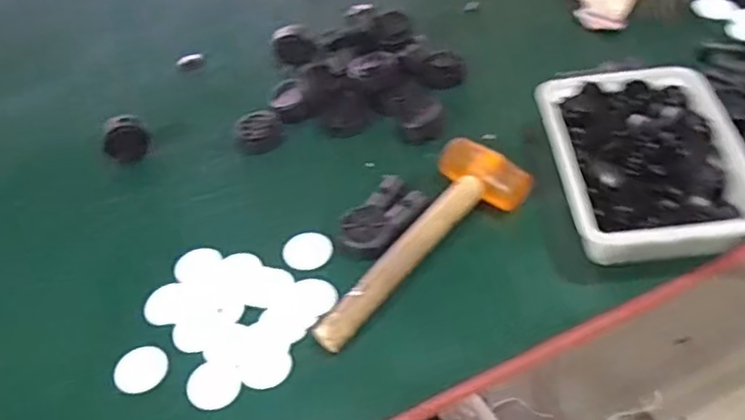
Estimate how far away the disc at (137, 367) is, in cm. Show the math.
Opposite edges: (113, 369), (168, 369)
Real size: about 5.4 cm
Size in the image = 168 - 113 = 55 px
Focal length: about 650 px
Distance from the camera = focal length * real size / size in the image = 650 * 5.4 / 55 = 63.8 cm
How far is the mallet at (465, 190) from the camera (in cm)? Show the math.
Opposite edges: (482, 145), (332, 353)
Real size: about 26.5 cm
Size in the image = sqrt((482 - 332)^2 + (353 - 145)^2) = 256 px
Distance from the camera = focal length * real size / size in the image = 650 * 26.5 / 256 = 67.3 cm
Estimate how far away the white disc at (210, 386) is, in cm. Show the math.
Opposite edges: (186, 386), (241, 386)
Real size: about 5.3 cm
Size in the image = 241 - 186 = 55 px
Distance from the camera = focal length * real size / size in the image = 650 * 5.3 / 55 = 62.6 cm
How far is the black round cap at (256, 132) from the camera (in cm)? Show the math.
Opposite edges: (233, 132), (283, 132)
Real size: about 6.3 cm
Size in the image = 283 - 233 = 50 px
Distance from the camera = focal length * real size / size in the image = 650 * 6.3 / 50 = 81.9 cm
